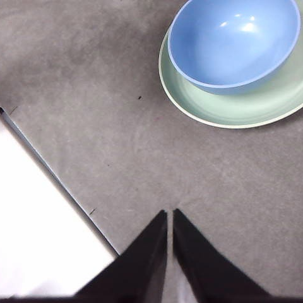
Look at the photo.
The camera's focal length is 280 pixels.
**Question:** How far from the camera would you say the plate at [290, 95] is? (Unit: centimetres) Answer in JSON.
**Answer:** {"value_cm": 29.8}

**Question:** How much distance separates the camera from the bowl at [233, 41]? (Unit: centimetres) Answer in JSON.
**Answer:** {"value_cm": 34.5}

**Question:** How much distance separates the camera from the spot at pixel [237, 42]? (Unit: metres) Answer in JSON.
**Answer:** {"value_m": 0.343}

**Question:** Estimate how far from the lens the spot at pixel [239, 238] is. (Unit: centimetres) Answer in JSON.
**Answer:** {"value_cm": 28.2}

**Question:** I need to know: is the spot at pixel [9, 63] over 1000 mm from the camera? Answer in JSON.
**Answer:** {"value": false}

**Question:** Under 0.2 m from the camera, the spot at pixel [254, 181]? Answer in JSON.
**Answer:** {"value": false}

